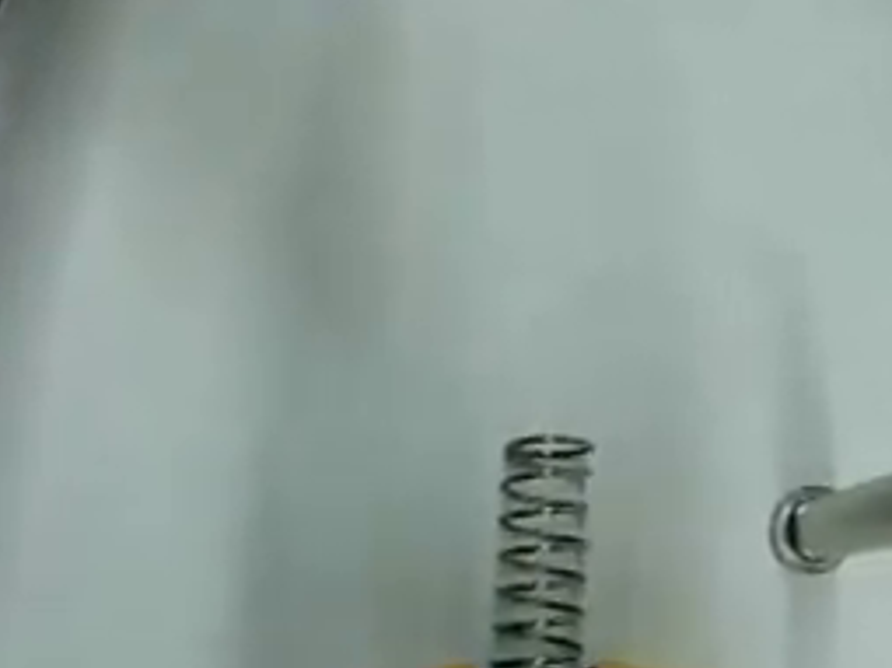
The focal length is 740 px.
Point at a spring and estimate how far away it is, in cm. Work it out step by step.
Position in the image: (543, 466)
Edges: (497, 583), (585, 588)
Span in pixels = sqrt((585 - 497)^2 + (588 - 583)^2) = 88 px
Physical span ≈ 1.5 cm
Distance = focal length * physical span / span in pixels = 740 * 1.5 / 88 = 12.6 cm
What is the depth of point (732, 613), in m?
0.12
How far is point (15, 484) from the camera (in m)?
0.13
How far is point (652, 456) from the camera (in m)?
0.13
